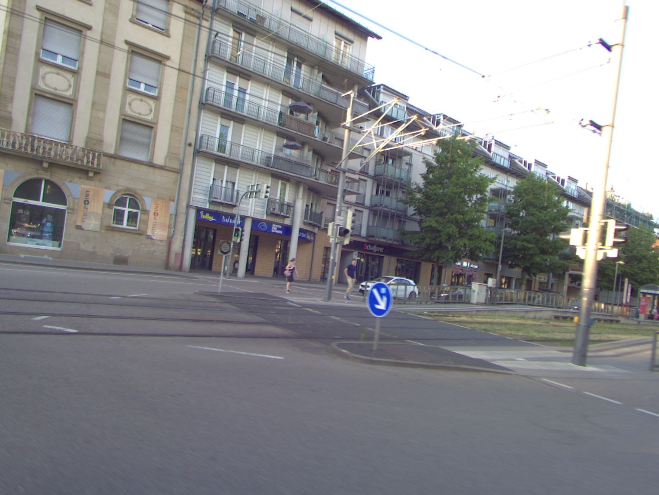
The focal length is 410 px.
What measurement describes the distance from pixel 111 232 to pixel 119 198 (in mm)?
1854

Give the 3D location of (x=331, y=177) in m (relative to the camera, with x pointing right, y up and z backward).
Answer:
(0.15, 4.82, -29.56)

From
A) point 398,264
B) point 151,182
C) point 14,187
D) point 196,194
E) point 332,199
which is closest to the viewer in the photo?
point 14,187

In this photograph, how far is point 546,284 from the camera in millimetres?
58167

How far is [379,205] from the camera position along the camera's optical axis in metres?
36.8

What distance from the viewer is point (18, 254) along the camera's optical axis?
763 inches

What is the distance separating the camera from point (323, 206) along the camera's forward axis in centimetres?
3495

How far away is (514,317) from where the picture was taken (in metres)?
21.8

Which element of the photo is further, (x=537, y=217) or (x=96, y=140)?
(x=537, y=217)

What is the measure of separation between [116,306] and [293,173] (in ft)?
65.5

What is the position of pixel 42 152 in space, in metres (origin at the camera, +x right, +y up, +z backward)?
(-13.88, 4.42, -19.45)

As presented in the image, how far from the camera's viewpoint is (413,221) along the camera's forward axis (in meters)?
41.5

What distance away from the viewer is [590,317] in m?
9.23

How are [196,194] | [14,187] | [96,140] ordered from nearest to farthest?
[14,187] < [96,140] < [196,194]

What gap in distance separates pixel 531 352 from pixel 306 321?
19.0ft

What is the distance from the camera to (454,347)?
9.58 meters

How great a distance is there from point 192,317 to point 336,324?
3.75 metres

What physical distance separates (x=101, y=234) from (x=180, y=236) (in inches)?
161

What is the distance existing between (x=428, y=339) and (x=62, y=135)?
67.3ft

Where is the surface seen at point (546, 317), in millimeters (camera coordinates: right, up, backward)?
(12709, -3978, -23990)

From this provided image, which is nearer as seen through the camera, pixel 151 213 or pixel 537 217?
pixel 151 213

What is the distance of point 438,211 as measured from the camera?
3528 cm
